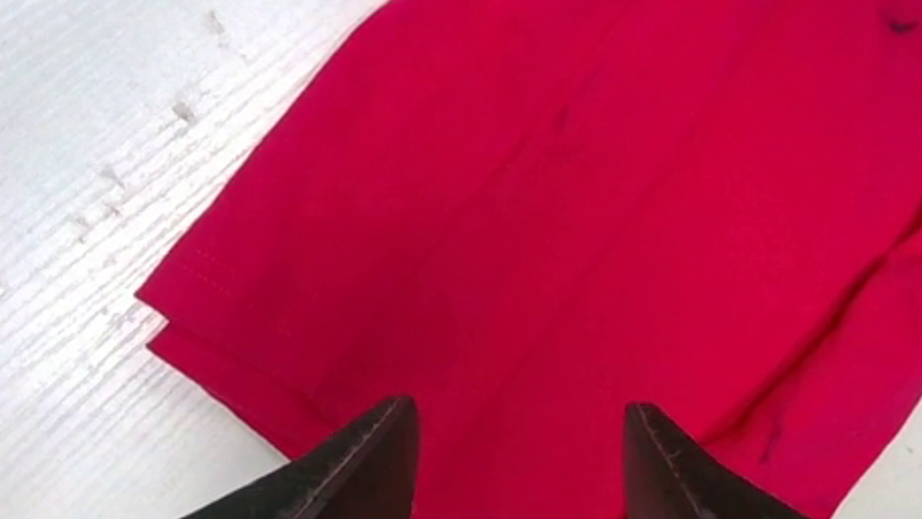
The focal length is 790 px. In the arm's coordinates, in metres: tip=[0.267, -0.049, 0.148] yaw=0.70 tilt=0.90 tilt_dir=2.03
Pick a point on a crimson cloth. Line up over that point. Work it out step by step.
Crimson cloth: pixel (715, 118)
Spot straight below the gripper: (428, 369)
Offset right in the image ≈ 0.106 m
Offset up in the image ≈ 0.093 m
Image right, in the arm's axes = (cos(yaw), sin(yaw)) = (cos(0.70), sin(0.70)) = (0.765, 0.644)
Image up, in the arm's axes = (-sin(yaw), cos(yaw)) = (-0.644, 0.765)
Move = offset right × image right + offset up × image up = 0.106 × (0.765, 0.644) + 0.093 × (-0.644, 0.765) = (0.021, 0.139) m
Target = tip + move = (0.267, -0.049) + (0.021, 0.139) = (0.288, 0.090) m
Distance to move = √(0.021² + 0.139²) = 0.141 m
Lined up before moving (within 0.02 m)? 0.141 ≥ 0.02, so no
